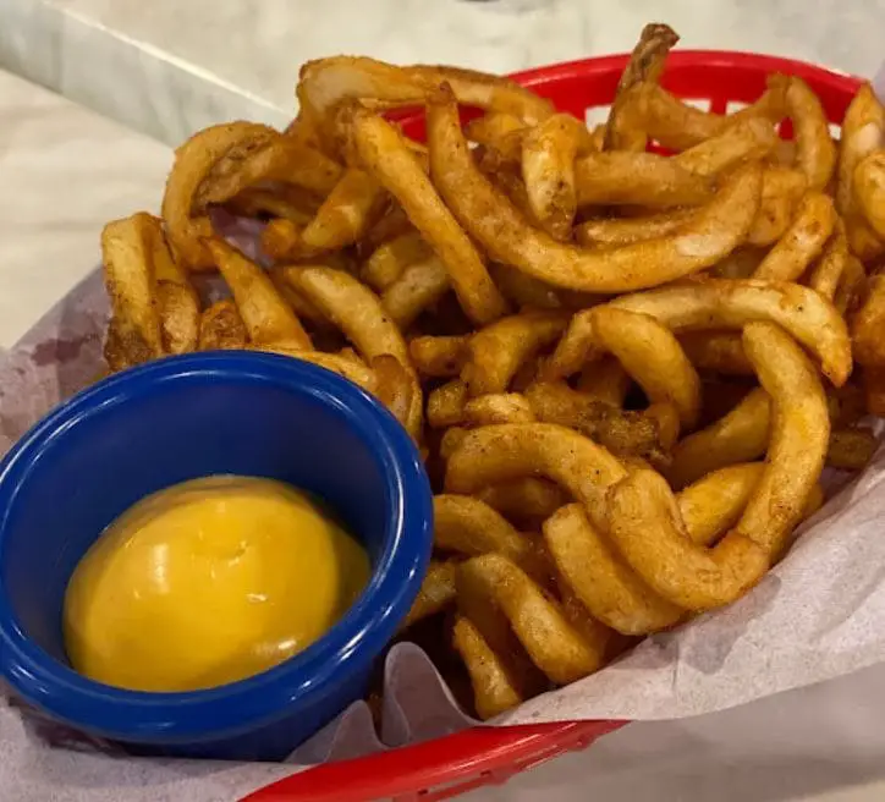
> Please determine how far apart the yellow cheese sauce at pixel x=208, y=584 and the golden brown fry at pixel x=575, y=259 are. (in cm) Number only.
9.1
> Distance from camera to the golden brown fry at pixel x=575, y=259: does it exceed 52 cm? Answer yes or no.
no
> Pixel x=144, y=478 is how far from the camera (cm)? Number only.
31.0
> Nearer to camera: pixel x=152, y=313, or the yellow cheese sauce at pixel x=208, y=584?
yellow cheese sauce at pixel x=208, y=584
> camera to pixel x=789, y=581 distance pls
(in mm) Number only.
290
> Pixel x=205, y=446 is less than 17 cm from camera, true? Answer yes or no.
no
